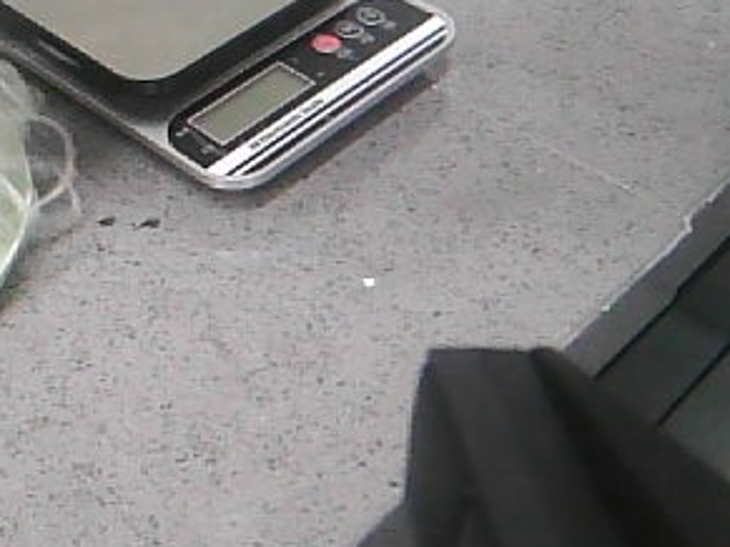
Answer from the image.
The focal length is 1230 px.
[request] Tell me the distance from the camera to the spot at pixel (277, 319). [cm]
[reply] 44.0 centimeters
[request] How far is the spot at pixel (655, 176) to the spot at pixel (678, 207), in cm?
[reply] 1.8 centimeters
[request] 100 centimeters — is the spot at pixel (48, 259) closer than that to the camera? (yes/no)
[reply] yes
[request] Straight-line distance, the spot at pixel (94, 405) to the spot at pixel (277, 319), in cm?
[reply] 7.2 centimeters
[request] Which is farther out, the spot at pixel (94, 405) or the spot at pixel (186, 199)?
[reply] the spot at pixel (186, 199)
